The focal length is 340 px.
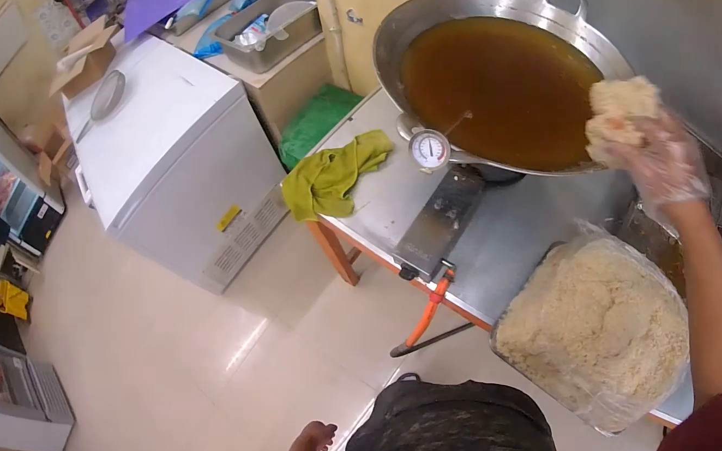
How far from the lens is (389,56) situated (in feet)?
1.918

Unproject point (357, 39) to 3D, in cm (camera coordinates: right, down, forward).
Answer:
(-3.5, -64.7, 105.0)

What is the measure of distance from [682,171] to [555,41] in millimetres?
567

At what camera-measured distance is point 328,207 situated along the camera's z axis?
0.752 meters

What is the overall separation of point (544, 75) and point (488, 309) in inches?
22.26

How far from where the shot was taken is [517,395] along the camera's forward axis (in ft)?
2.062

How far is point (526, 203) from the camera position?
708 millimetres

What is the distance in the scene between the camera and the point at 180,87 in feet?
3.514

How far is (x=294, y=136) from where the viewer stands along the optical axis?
3.820ft

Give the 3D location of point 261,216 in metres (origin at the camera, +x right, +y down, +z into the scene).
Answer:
(-0.441, -0.036, 1.445)

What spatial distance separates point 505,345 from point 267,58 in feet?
3.705

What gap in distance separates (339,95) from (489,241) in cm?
107.3

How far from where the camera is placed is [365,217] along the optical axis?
0.732 metres

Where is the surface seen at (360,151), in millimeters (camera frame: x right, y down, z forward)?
(-3, -170, 771)

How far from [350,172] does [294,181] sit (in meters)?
0.135

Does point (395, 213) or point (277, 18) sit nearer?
point (395, 213)

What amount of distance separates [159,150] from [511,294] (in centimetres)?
109.2

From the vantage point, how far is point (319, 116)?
128.1 cm

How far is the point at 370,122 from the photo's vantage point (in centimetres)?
85.2
